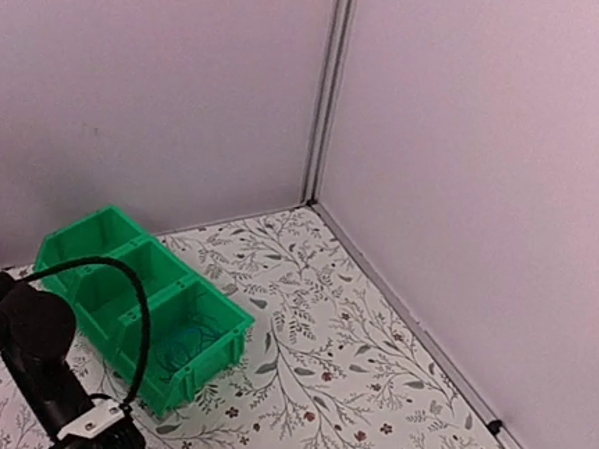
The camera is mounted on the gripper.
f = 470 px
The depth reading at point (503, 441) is 60.3 cm.
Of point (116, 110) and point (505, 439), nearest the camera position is point (505, 439).
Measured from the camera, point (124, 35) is 68.6 cm away.
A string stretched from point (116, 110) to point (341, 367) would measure 56.0 cm.
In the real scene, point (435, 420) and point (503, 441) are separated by 11.3 cm, point to point.
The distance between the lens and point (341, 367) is 68.5 cm.
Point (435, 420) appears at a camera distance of 62.1 cm.
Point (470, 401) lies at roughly 65.6 cm from the camera.
